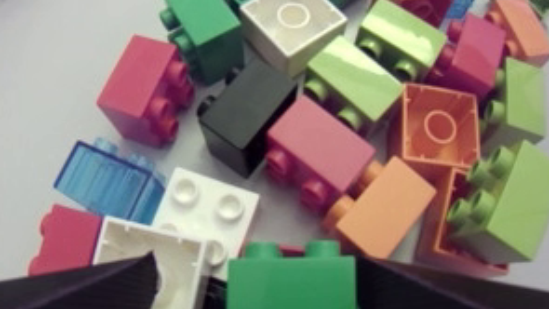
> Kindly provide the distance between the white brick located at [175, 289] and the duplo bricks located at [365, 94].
Looks like 8.9 cm.
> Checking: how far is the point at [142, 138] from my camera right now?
Estimated at 15.8 cm.
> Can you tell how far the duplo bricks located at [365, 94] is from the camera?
Close to 14.2 cm.
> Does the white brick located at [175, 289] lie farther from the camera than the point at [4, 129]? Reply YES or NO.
NO
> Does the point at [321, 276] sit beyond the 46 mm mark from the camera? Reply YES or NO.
YES
